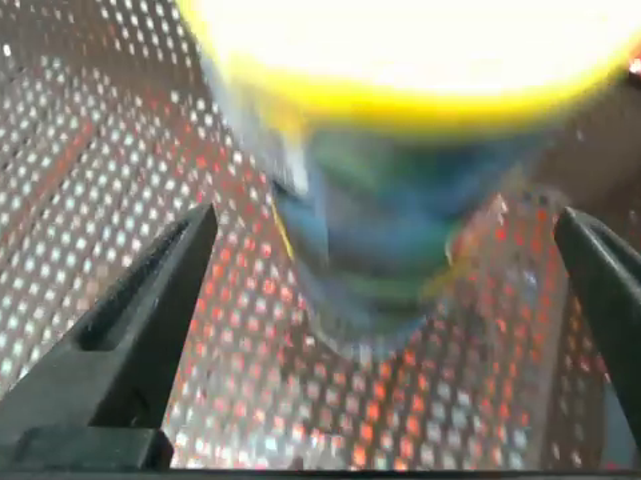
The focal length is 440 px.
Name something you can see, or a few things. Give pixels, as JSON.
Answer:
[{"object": "can", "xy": [385, 267]}]

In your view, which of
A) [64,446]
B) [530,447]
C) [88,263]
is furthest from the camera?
[88,263]

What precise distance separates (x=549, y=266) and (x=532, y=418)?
3.37 inches

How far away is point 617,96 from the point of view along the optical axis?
0.689 ft

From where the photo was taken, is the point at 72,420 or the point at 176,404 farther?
the point at 176,404

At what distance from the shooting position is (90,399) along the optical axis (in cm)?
7.1

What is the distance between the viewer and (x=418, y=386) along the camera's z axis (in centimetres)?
23.5

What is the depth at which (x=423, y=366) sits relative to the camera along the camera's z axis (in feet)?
0.784

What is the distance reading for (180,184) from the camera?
0.282 m

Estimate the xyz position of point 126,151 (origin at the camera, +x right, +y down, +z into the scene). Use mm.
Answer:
(-122, -56, 291)

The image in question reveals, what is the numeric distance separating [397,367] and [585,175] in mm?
154

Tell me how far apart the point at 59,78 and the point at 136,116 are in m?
0.064

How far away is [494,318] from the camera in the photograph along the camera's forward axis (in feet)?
0.800

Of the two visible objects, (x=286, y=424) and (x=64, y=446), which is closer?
(x=64, y=446)

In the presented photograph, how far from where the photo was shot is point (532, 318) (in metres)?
0.241

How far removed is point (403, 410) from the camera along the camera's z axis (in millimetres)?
232

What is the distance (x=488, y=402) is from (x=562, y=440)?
0.039 metres

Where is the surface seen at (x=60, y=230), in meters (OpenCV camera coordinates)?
(-0.157, -0.006, 0.281)
